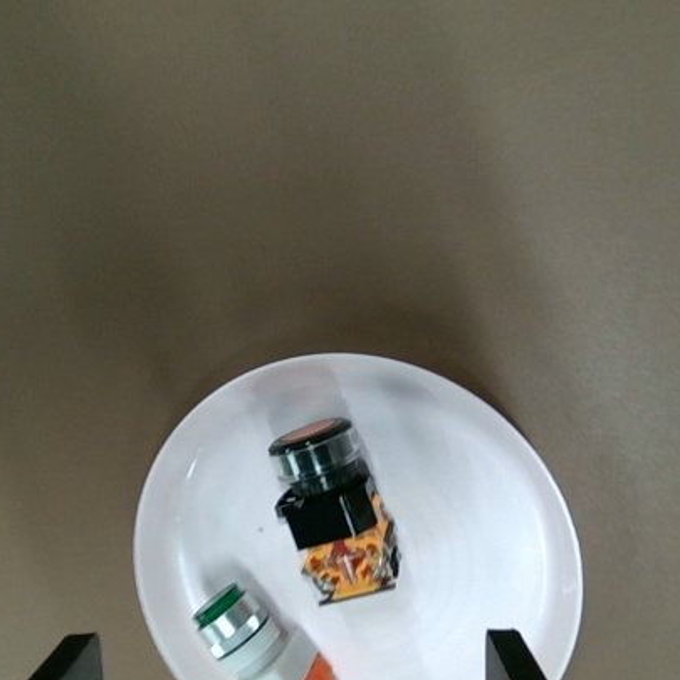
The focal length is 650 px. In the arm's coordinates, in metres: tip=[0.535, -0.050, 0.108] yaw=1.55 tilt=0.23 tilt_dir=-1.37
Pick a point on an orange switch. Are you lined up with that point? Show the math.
Orange switch: at (333, 512)
Spot straight below the gripper: (356, 525)
Offset right in the picture ~ -0.009 m
Offset up in the picture ~ 0.005 m
Picture right, in the arm's axes = (cos(yaw), sin(yaw)) = (cos(1.55), sin(1.55)) = (0.021, 1.000)
Picture up, in the arm's axes = (-sin(yaw), cos(yaw)) = (-1.000, 0.021)
Move = offset right * picture right + offset up * picture up = -0.009 * (0.021, 1.000) + 0.005 * (-1.000, 0.021) = (-0.005, -0.009) m
Goal = tip + move = (0.535, -0.050) + (-0.005, -0.009) = (0.530, -0.059) m
Length of the move = sqrt((-0.005)**2 + (-0.009)**2) = 0.010 m
Lined up (within 0.02 m)? 0.010 < 0.02, so yes
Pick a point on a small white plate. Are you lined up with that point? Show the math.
Small white plate: at (482, 554)
Spot straight below the gripper: (356, 525)
Offset right in the picture ~ 0.047 m
Offset up in the picture ~ -0.019 m
Picture right, in the arm's axes = (cos(yaw), sin(yaw)) = (cos(1.55), sin(1.55)) = (0.021, 1.000)
Picture up, in the arm's axes = (-sin(yaw), cos(yaw)) = (-1.000, 0.021)
Move = offset right * picture right + offset up * picture up = 0.047 * (0.021, 1.000) + (-0.019) * (-1.000, 0.021) = (0.020, 0.047) m
Goal = tip + move = (0.535, -0.050) + (0.020, 0.047) = (0.555, -0.003) m
Length of the move = sqrt(0.020**2 + 0.047**2) = 0.051 m
Lined up (within 0.02 m)? 0.051 >= 0.02, so no
